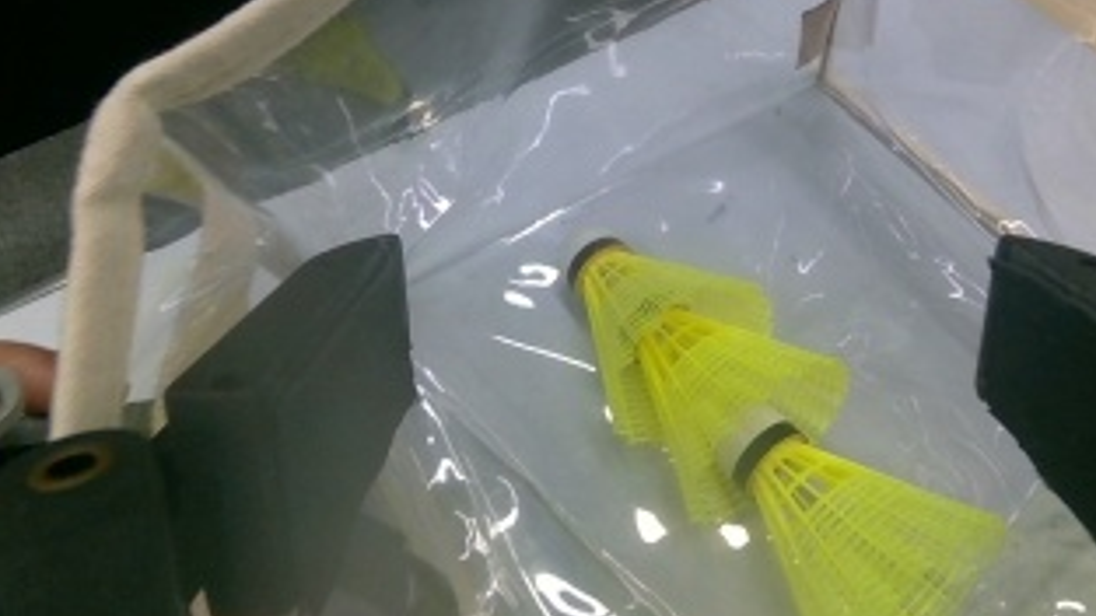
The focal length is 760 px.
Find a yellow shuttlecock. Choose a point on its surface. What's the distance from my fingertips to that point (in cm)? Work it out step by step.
Where the fingertips would meet: at (685, 270), depth ~ 11.2 cm
Yellow shuttlecock: at (723, 372), depth ~ 23.5 cm
Forward = object depth - fingertip depth = 23.5 - 11.2 = 12.3 cm
Right of the fingertips ~ 2.1 cm
Down from the fingertips ~ 3.9 cm
Distance = sqrt(forward**2 + right**2 + down**2) = sqrt(12.3**2 + 2.1**2 + 3.9**2) = 13.1 cm
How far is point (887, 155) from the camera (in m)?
0.327
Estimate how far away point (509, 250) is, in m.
0.311
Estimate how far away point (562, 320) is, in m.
0.292
